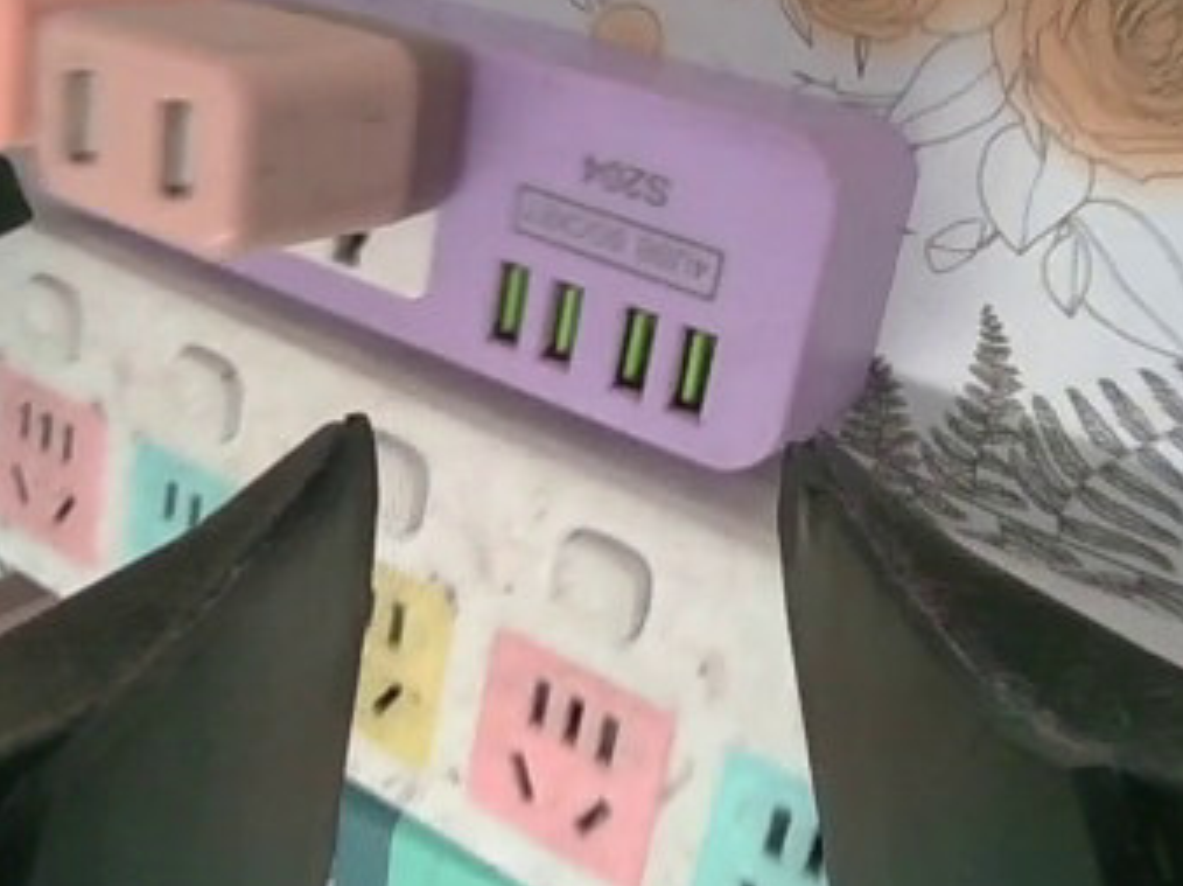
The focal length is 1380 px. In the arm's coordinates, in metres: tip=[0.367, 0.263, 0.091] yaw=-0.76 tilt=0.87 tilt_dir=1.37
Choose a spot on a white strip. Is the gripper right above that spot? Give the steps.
White strip: pixel (586, 677)
Going straight down, the gripper lands at: (753, 384)
Offset right in the picture ≈ -0.028 m
Offset up in the picture ≈ -0.050 m
Picture right, in the arm's axes = (cos(yaw), sin(yaw)) = (cos(-0.76), sin(-0.76)) = (0.725, -0.689)
Picture up, in the arm's axes = (-sin(yaw), cos(yaw)) = (0.689, 0.725)
Move = offset right × picture right + offset up × picture up = -0.028 × (0.725, -0.689) + (-0.050) × (0.689, 0.725) = (-0.055, -0.017) m
Target = tip + move = (0.367, 0.263) + (-0.055, -0.017) = (0.312, 0.246) m
Distance to move = √((-0.055)² + (-0.017)²) = 0.058 m
Lined up (within 0.02 m)? 0.058 ≥ 0.02, so no
